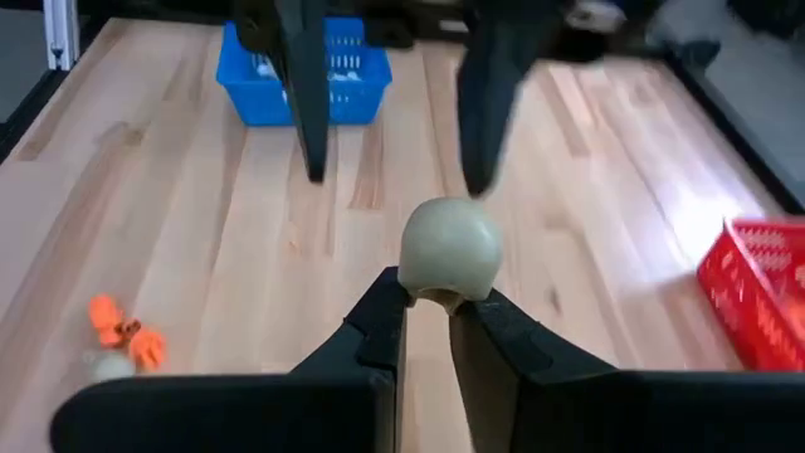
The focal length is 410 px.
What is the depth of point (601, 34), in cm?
16.3
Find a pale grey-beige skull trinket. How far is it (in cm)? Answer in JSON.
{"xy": [449, 246], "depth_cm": 7.8}
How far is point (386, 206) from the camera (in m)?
0.356
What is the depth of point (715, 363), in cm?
30.3
